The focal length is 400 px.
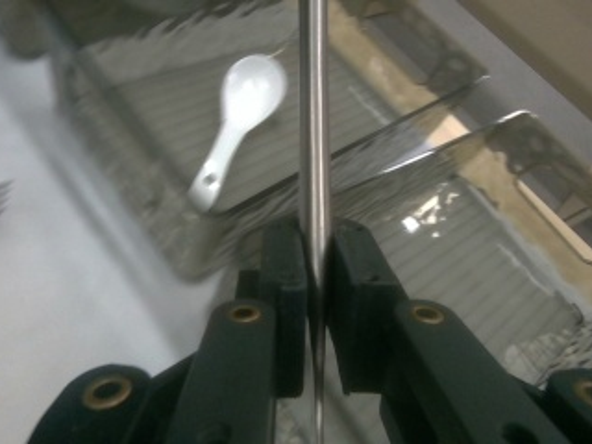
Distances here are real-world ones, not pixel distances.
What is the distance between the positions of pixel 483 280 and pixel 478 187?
87mm

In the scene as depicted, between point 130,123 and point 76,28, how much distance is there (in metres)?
0.096

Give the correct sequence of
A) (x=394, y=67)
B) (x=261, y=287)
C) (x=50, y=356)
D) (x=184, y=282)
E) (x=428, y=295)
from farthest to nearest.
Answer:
(x=394, y=67)
(x=428, y=295)
(x=184, y=282)
(x=50, y=356)
(x=261, y=287)

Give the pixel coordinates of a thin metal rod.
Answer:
(311, 111)

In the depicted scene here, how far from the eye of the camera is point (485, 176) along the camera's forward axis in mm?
342

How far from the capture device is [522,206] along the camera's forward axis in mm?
330

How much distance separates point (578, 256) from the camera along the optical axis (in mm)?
315

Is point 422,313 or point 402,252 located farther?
point 402,252

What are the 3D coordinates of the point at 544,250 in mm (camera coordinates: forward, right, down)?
(331, 200, 23)

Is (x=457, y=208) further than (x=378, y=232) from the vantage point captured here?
Yes

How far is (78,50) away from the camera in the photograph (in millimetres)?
176

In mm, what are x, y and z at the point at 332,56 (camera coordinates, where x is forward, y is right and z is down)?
(375, 33, -154)

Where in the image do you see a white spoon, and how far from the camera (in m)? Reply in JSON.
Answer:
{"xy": [243, 119], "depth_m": 0.277}

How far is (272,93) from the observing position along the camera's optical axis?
292mm

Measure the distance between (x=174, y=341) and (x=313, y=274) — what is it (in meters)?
0.137

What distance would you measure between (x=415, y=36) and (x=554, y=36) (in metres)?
1.169

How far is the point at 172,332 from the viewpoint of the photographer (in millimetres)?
204

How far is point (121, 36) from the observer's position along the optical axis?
9.47 inches

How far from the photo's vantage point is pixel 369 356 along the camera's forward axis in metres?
0.077
